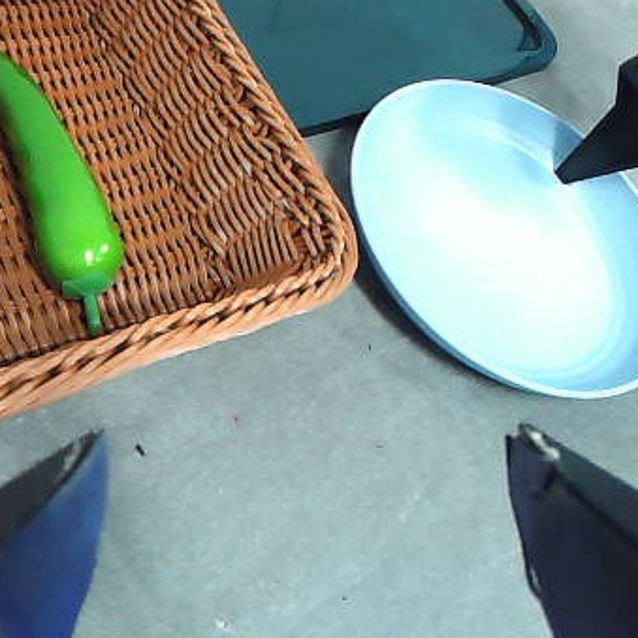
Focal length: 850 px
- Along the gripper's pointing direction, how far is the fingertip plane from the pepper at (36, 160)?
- 21.4 cm
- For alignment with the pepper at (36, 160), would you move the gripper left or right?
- left
